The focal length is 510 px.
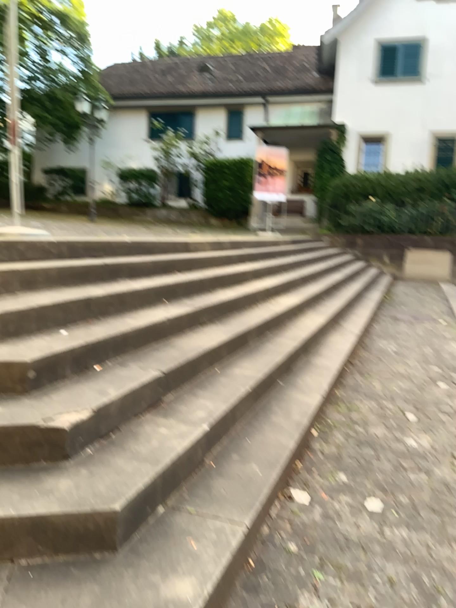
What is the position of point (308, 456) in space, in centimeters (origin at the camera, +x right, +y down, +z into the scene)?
(43, 84, 269)

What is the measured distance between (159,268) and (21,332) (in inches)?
83.5

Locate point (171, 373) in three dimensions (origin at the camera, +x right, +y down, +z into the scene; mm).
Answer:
(-316, 427, 2873)

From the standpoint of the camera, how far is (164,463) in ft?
6.77

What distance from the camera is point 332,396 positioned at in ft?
12.6

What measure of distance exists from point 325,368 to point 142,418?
7.25ft

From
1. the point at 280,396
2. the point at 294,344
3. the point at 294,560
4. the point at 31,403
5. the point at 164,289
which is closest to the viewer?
the point at 294,560

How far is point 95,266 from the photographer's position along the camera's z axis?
12.6ft

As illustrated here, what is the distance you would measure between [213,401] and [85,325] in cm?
85

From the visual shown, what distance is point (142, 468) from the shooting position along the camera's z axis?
6.51ft

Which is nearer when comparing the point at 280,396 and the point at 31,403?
the point at 31,403

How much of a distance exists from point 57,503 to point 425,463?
2.16 m

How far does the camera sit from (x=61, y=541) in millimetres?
1548

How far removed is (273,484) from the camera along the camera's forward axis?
2.25m

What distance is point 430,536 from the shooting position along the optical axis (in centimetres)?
219

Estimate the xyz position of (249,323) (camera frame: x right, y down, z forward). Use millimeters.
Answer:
(193, 222, 4402)

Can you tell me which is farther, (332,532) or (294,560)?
(332,532)

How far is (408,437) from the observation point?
3.38 meters

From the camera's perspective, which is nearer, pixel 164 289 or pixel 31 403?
pixel 31 403

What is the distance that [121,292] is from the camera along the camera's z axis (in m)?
3.60

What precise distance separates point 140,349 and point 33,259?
1124mm

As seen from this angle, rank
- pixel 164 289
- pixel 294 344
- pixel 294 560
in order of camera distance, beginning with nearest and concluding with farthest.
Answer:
pixel 294 560 → pixel 164 289 → pixel 294 344

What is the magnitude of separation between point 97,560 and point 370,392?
123 inches
